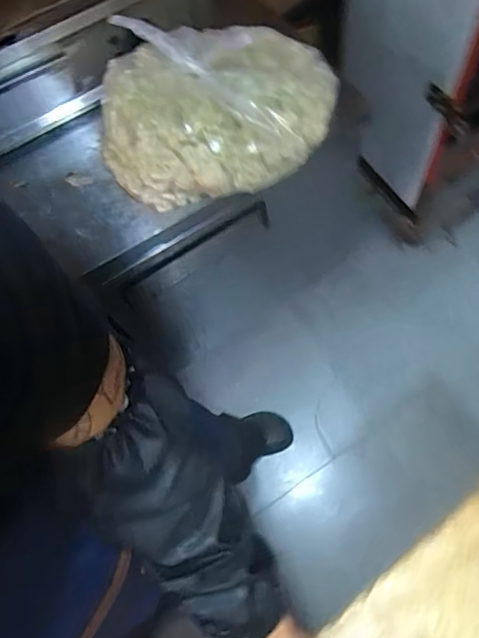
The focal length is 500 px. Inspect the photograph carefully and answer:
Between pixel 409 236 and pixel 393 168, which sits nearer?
pixel 393 168

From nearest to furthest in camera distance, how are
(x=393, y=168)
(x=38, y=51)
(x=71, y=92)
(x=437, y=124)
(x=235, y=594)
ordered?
(x=235, y=594) → (x=38, y=51) → (x=71, y=92) → (x=437, y=124) → (x=393, y=168)

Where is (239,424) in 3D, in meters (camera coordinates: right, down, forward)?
(0.007, 0.298, 1.484)

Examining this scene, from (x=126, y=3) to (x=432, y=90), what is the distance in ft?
2.722

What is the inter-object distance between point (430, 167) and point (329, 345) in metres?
0.635

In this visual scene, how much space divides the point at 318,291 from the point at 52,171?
32.65 inches

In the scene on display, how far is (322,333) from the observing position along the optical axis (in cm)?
149.0

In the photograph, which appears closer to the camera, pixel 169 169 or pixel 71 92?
pixel 169 169

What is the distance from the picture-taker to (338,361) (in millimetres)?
1486

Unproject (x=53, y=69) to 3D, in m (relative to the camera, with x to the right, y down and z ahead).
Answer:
(-0.314, -0.428, 0.847)

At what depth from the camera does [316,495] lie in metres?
1.413

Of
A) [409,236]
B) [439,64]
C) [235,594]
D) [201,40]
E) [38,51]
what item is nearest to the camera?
[235,594]

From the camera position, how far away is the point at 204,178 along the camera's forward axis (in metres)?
0.745

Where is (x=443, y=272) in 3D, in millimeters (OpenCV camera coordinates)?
(718, -168, 1679)

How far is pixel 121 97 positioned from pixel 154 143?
9.5 cm

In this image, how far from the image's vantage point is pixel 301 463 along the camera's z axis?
1.450 m

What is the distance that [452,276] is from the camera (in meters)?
1.676

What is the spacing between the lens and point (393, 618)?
64.7cm

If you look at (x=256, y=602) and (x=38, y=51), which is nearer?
(x=256, y=602)

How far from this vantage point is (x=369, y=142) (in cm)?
147.3

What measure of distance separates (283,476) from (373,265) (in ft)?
2.467

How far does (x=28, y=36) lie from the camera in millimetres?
776

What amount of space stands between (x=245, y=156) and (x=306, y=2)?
3.629 ft
